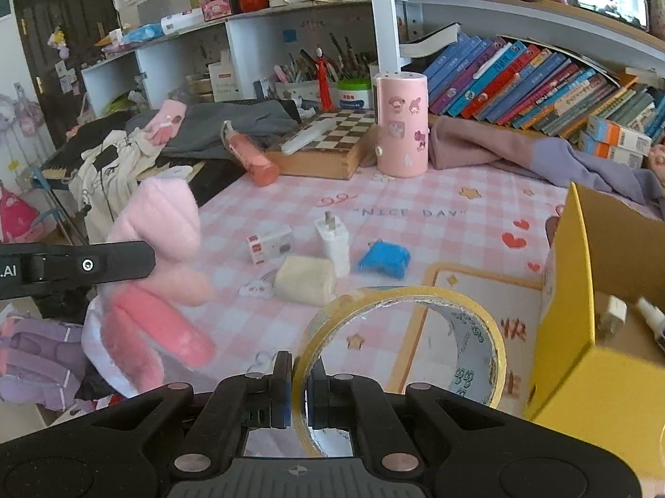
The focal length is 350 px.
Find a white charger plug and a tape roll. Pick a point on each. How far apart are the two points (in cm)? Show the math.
White charger plug: at (333, 245), depth ≈ 34.7 cm
Tape roll: at (406, 344), depth ≈ 29.4 cm
Gap across the image ≈ 10.8 cm
Depth gap = 34.7 - 29.4 = 5.3 cm
Straight-line distance = sqrt(gap across the image^2 + depth gap^2) = sqrt(10.8^2 + 5.3^2) = 12.0 cm
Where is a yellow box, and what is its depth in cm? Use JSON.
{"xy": [591, 334], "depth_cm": 13.5}
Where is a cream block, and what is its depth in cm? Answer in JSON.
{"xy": [305, 285], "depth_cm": 33.8}
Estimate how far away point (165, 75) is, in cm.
101.2
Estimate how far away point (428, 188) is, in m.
0.497
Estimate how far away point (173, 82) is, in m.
1.047
